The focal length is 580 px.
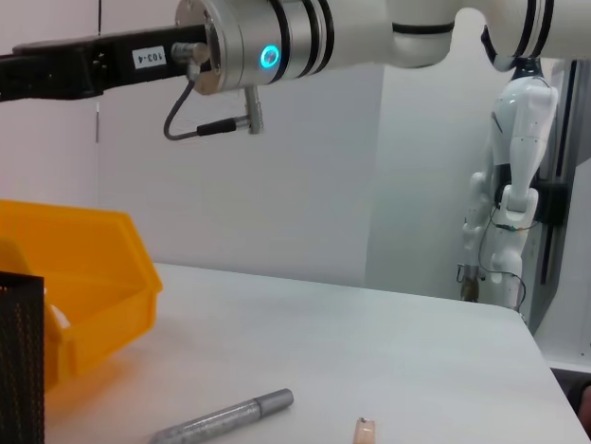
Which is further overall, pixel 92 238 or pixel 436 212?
pixel 436 212

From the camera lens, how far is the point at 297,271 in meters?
0.82

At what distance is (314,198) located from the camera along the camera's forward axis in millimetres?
805

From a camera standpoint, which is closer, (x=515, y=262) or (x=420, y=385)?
(x=420, y=385)

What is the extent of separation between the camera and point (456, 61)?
7.968ft

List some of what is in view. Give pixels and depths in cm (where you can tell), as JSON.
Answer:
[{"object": "black mesh pen holder", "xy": [17, 355]}, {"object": "grey pen-shaped glue", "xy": [223, 419], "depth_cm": 37.7}, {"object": "small tan eraser", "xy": [364, 434], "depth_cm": 34.9}, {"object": "yellow trash can", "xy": [80, 280], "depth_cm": 50.1}]

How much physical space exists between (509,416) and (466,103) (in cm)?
217.8

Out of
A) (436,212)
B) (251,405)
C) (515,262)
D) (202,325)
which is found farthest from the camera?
(436,212)

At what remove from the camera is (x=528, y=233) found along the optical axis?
1.79 m

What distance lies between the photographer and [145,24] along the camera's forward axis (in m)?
0.82

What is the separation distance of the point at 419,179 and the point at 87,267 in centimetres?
214.7

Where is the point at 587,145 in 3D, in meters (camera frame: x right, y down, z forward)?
(0.901, -0.236, 1.805)

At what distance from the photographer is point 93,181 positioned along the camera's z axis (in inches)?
33.51

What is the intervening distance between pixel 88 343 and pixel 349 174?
18.81 inches

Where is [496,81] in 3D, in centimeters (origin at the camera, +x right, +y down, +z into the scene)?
(83.4, -58.4, 242.0)

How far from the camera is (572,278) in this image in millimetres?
1866

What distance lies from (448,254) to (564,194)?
75.2 cm

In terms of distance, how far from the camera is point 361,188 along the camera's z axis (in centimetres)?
79.5
